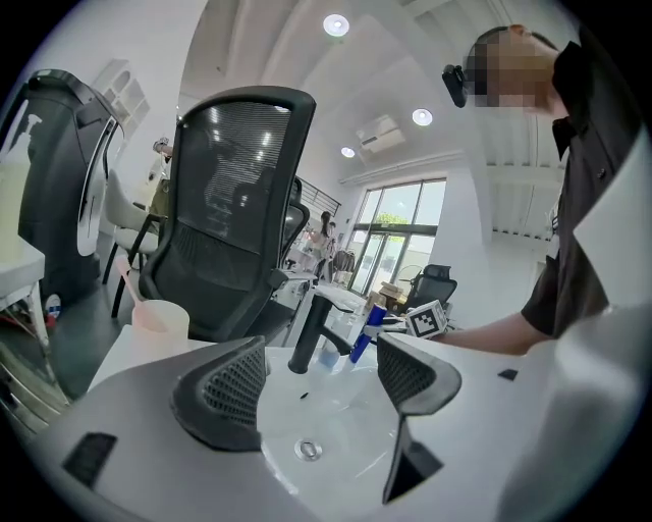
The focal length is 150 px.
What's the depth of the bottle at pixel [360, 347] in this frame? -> 1.2 feet
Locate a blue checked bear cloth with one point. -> No blue checked bear cloth in this image
